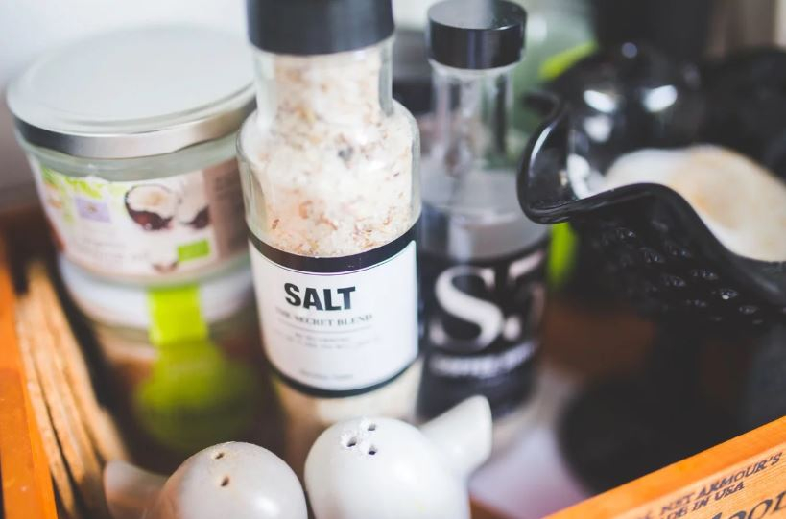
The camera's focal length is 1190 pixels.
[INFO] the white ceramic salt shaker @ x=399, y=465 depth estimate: 15 inches
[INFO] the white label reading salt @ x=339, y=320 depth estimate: 16 inches
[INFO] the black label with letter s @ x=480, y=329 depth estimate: 19 inches
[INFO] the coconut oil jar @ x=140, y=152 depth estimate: 17 inches
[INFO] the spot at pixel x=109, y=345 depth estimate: 18 inches
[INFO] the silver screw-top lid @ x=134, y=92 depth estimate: 17 inches
